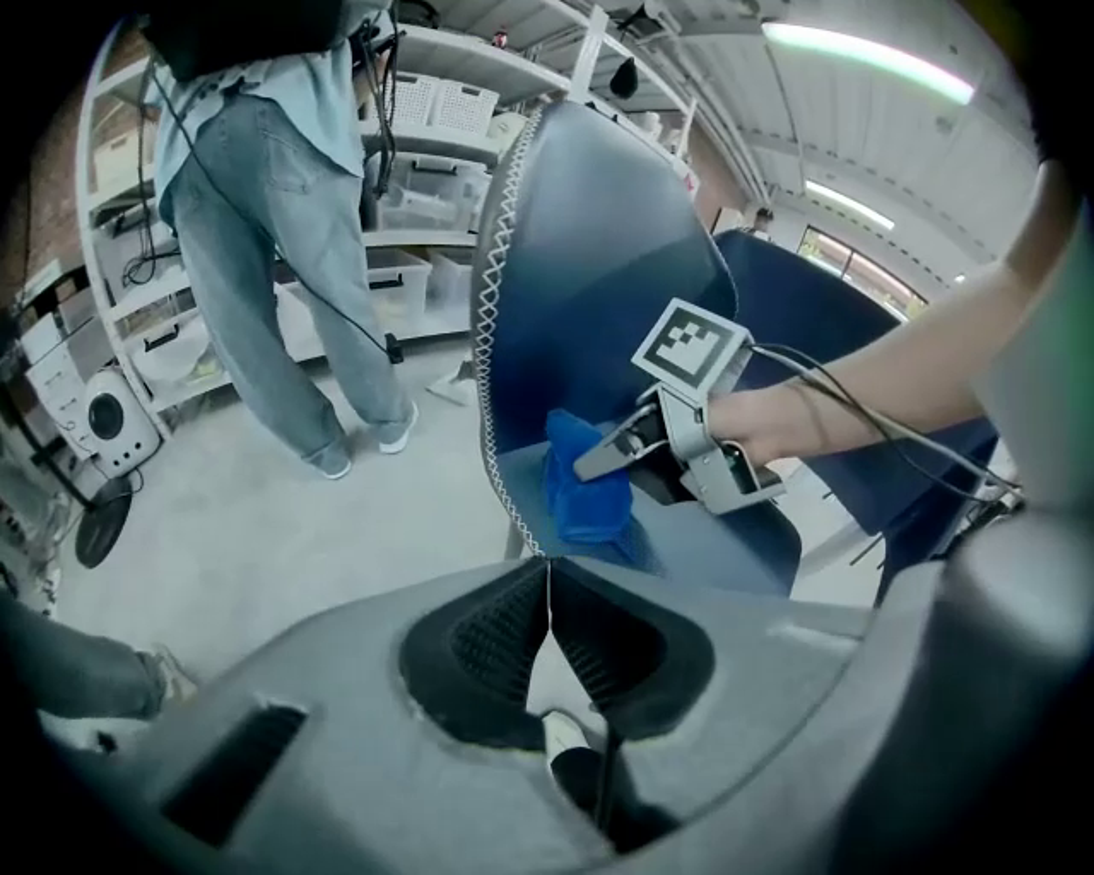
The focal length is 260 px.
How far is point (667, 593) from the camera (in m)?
0.070
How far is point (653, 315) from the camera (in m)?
0.307
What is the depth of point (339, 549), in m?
0.527
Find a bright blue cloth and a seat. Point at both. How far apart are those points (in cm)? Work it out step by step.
Bright blue cloth: pixel (590, 511), depth ~ 25.0 cm
Seat: pixel (594, 234), depth ~ 19.0 cm
Offset in the image plane ~ 25.1 cm
Depth offset = 25.0 - 19.0 = 6.0 cm
Total distance = sqrt(offset in the image plane**2 + depth offset**2) = sqrt(25.1**2 + 6.0**2) = 25.8 cm
